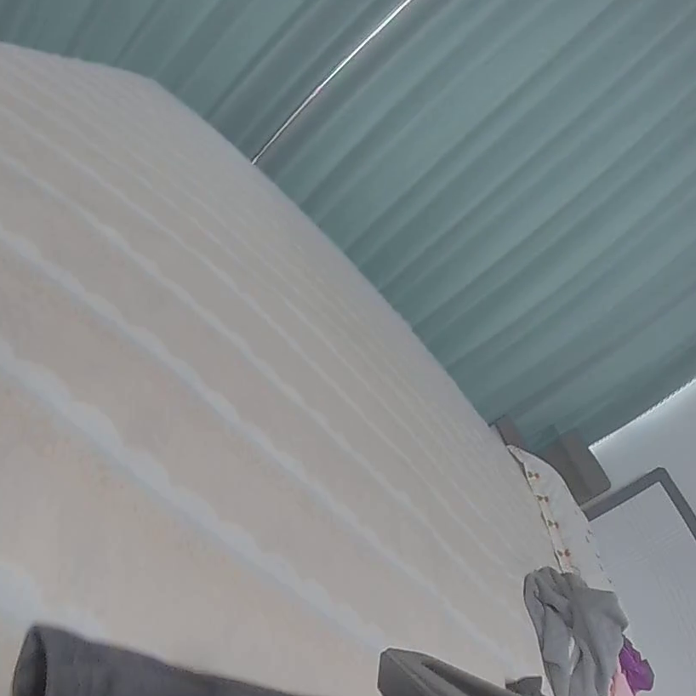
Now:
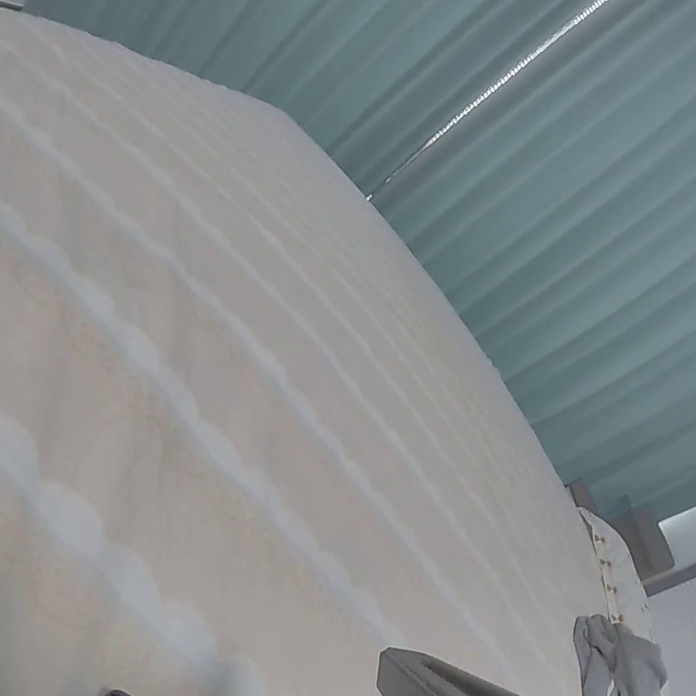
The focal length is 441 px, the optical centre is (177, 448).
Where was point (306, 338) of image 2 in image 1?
[159, 358]
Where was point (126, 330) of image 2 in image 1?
out of view
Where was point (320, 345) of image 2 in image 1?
[180, 362]
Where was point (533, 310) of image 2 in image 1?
[437, 255]
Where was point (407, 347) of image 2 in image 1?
[302, 327]
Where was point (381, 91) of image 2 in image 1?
[257, 47]
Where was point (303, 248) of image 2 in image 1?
[160, 234]
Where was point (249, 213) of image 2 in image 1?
[83, 203]
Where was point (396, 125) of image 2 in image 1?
[276, 81]
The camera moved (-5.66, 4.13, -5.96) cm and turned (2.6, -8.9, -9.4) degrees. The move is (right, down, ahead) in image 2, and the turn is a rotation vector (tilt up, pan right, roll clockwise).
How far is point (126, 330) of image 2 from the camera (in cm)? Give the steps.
Match in image 1: out of view, so can't triangulate
Depth by eye ≈ 19.1 cm
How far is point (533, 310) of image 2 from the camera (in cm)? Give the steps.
Match in image 1: (437, 255)
Lens distortion: too large to triangulate
Depth by eye ≈ 116.4 cm
